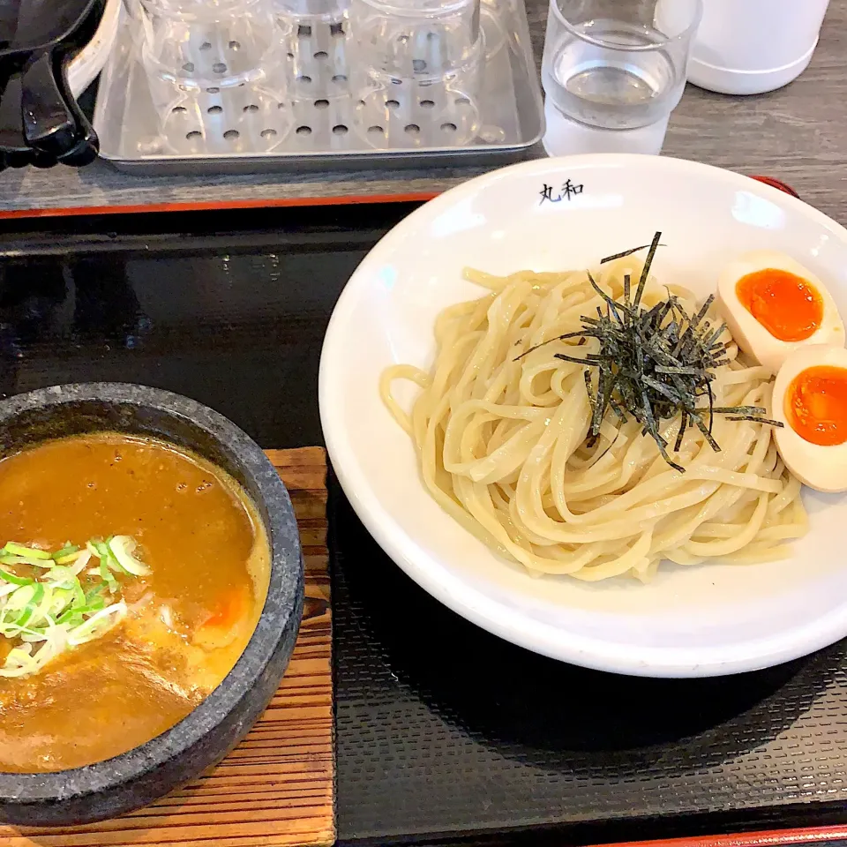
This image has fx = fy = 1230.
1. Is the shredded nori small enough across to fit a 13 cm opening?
yes
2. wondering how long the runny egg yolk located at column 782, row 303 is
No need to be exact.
Around 3 cm long.
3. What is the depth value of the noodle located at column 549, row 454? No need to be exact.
Maybe 45 cm.
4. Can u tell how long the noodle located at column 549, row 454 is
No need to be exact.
16 cm.
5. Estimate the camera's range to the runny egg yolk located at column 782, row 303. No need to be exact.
It's about 47 cm away.
